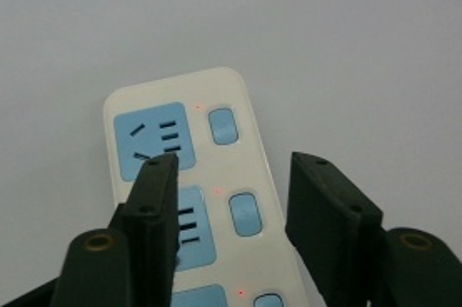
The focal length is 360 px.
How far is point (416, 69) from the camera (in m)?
0.208
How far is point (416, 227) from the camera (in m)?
0.178
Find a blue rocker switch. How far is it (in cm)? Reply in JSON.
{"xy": [224, 125], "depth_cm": 17.0}
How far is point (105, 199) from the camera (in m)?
0.190
